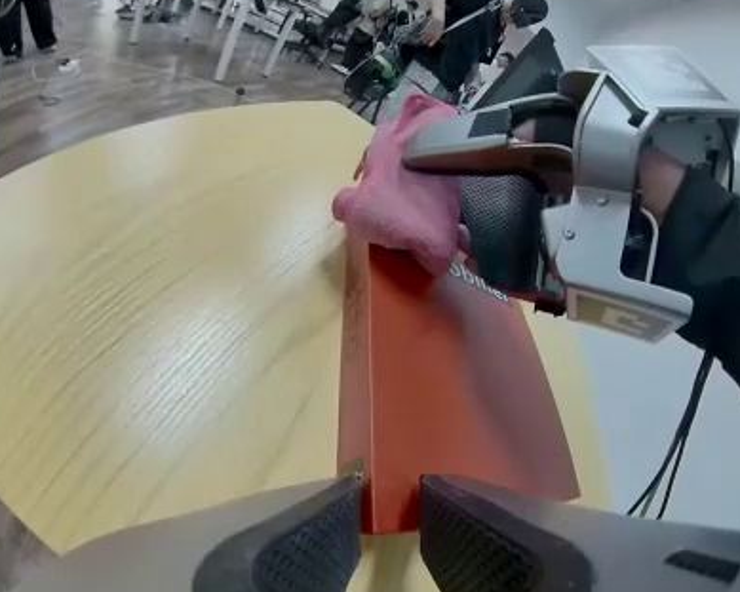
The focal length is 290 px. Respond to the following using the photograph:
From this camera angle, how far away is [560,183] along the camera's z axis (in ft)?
0.453

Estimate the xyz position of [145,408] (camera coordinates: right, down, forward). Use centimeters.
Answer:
(-9.8, 4.5, 10.1)

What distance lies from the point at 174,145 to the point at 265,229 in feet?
0.399

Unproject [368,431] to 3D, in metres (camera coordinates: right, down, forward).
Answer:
(-0.001, 0.056, 0.111)

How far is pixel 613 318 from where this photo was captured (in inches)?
4.41

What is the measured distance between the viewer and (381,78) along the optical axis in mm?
1519

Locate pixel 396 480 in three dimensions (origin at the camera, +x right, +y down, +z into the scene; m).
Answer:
(0.010, 0.075, 0.101)

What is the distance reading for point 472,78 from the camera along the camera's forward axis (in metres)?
1.391

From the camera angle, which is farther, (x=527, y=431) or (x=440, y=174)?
(x=440, y=174)

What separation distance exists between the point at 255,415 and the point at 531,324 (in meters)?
0.345

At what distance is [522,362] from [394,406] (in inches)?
4.10

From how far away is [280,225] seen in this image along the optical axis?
8.42 inches

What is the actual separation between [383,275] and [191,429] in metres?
0.130

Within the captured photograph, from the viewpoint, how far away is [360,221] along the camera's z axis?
0.588 feet

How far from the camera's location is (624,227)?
9.7 cm

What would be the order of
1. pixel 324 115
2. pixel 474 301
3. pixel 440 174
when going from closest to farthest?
pixel 440 174 < pixel 474 301 < pixel 324 115

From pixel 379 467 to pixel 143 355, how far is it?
11.8 centimetres

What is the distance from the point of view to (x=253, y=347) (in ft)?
0.476

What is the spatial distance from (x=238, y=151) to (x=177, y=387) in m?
0.225

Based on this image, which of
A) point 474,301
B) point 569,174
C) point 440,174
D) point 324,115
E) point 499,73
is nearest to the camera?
point 569,174

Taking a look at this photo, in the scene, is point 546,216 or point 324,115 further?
point 324,115

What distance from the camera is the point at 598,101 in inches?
4.00

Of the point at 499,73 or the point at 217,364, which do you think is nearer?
the point at 217,364
